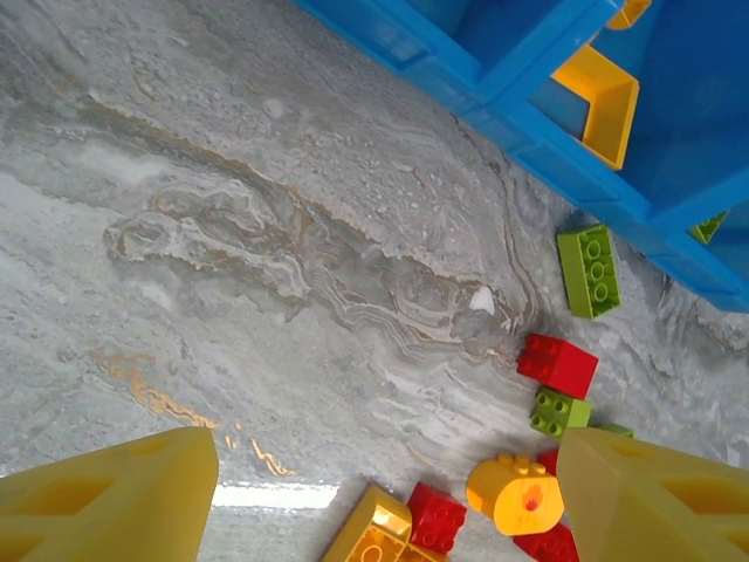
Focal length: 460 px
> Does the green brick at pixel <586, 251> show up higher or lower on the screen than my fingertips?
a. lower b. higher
b.
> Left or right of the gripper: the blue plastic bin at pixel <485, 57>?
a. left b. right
b.
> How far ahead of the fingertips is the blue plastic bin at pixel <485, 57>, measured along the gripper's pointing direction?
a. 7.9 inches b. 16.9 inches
a.
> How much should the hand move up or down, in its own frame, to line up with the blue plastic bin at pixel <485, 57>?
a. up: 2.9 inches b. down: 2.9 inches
a.
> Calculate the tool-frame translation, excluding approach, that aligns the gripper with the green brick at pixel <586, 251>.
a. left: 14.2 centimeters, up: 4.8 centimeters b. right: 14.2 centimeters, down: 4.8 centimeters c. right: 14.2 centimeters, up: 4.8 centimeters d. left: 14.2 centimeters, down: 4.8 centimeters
b.
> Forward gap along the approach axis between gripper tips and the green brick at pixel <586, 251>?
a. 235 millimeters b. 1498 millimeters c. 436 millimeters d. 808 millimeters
a.
